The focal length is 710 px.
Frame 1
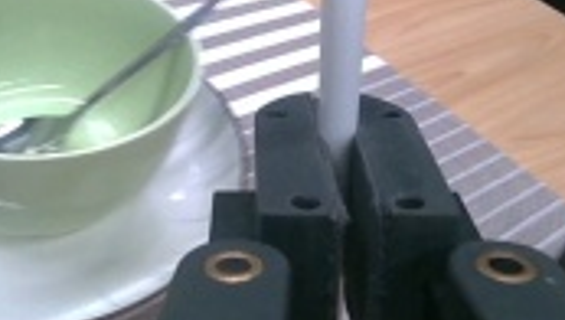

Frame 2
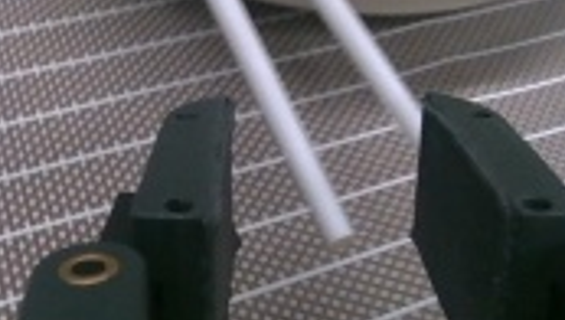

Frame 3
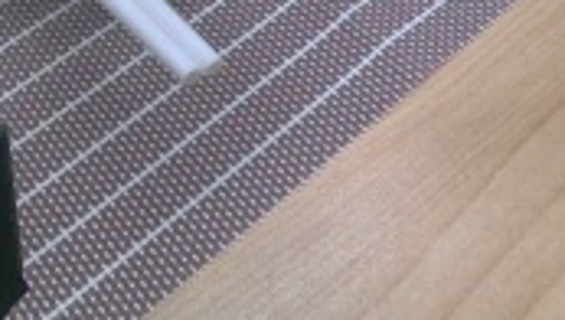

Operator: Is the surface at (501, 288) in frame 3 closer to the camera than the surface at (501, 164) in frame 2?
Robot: No
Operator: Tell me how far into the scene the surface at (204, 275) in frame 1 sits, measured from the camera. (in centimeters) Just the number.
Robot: 7.2
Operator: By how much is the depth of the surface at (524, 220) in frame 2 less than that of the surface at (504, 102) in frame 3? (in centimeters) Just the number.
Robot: 9.1
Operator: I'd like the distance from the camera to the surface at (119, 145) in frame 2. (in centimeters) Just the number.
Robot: 14.6
